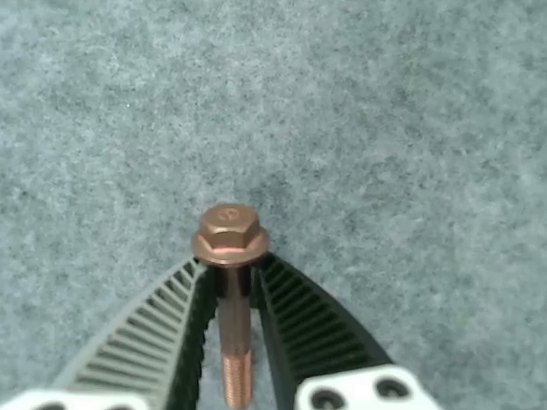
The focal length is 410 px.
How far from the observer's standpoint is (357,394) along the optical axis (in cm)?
7.2

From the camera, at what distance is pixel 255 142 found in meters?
0.139

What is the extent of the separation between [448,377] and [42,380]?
5.44 inches

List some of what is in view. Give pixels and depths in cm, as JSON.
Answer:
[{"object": "bolt", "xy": [230, 236], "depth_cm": 11.1}]

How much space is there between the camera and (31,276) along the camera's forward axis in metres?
0.134

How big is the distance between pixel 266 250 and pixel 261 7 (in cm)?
8.2

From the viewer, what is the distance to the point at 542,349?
147 millimetres

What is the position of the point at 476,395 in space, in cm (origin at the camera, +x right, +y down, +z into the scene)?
(7.2, 6.7, 14.6)

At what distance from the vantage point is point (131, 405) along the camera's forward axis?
0.070 metres

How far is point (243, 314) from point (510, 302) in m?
0.095

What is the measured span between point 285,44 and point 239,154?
4.0cm

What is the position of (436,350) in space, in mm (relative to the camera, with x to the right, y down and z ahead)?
(57, 51, 144)

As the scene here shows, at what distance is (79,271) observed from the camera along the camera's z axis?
13.5cm

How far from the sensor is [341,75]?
141 mm

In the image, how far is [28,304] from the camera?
0.134m
